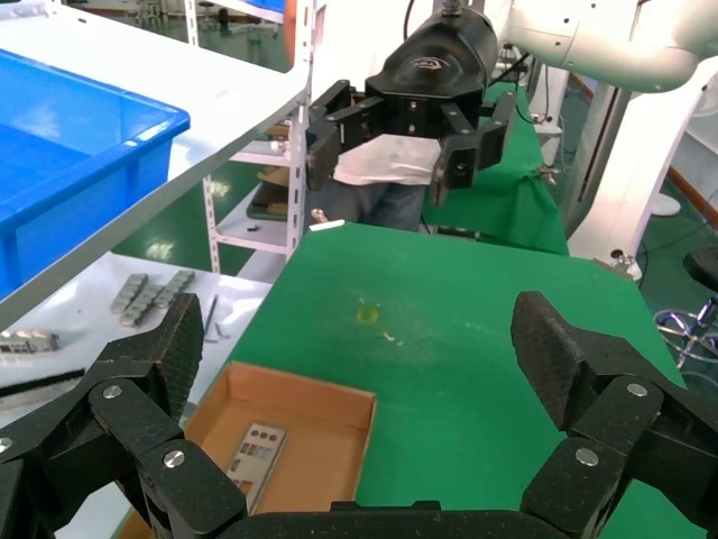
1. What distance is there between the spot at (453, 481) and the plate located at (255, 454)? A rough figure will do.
About 0.21m
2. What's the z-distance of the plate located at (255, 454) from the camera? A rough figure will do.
About 0.51m
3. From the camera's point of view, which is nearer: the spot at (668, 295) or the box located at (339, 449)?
The box located at (339, 449)
